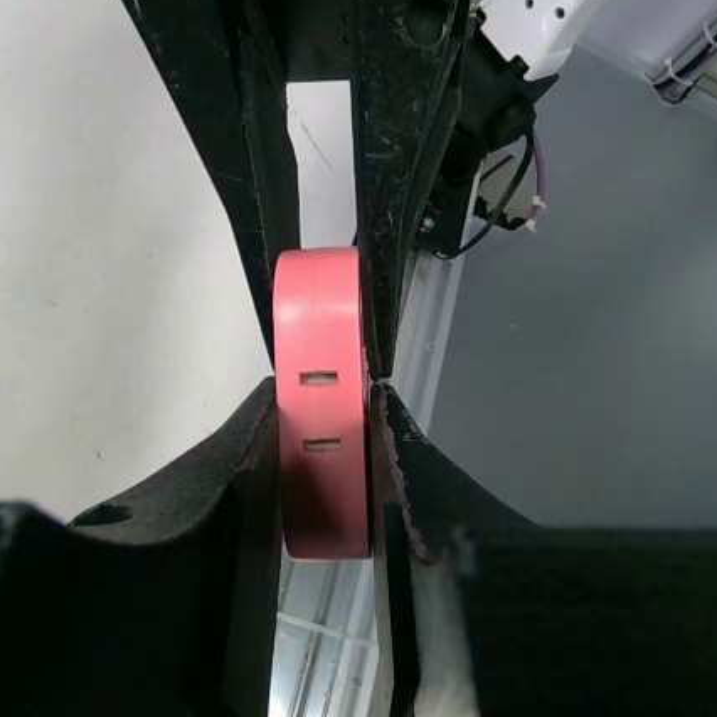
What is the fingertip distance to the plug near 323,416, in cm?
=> 2.2
